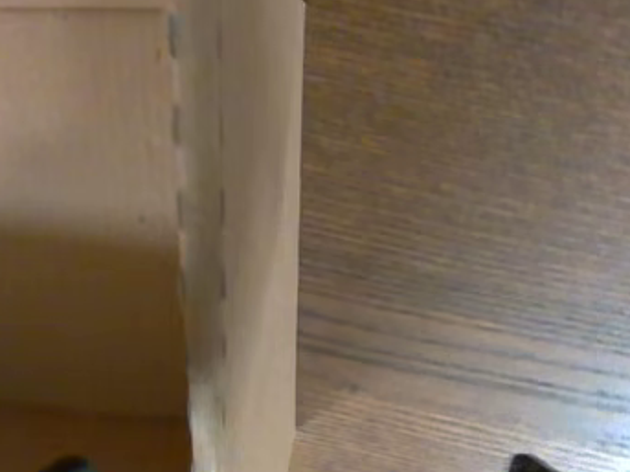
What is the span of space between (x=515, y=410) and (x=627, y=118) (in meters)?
0.094

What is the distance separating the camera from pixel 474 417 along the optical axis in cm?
19.3

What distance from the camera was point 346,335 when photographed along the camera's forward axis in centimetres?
18.9

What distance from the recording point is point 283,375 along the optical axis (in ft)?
0.550

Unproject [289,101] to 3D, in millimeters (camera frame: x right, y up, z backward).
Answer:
(-7, 33, -152)

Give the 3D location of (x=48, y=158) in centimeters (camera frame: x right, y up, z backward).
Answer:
(-8.1, 2.3, -18.1)

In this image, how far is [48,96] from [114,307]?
2.66 inches

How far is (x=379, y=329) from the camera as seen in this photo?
0.187m

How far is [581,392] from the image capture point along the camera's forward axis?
0.187 metres

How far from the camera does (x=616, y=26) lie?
0.157 metres

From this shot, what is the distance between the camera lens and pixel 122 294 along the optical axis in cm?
19.1

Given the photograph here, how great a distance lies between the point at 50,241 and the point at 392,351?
11.4 centimetres

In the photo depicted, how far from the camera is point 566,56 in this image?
16.0 centimetres

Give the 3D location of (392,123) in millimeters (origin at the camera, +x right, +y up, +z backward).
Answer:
(21, 31, -169)

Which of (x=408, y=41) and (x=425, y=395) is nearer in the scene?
(x=408, y=41)

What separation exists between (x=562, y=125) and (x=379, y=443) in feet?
0.379

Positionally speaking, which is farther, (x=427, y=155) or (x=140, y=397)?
(x=140, y=397)

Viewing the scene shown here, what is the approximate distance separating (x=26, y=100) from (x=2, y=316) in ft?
0.240

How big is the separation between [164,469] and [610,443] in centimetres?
14.4

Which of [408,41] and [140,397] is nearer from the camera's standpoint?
[408,41]

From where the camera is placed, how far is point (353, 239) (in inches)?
7.08
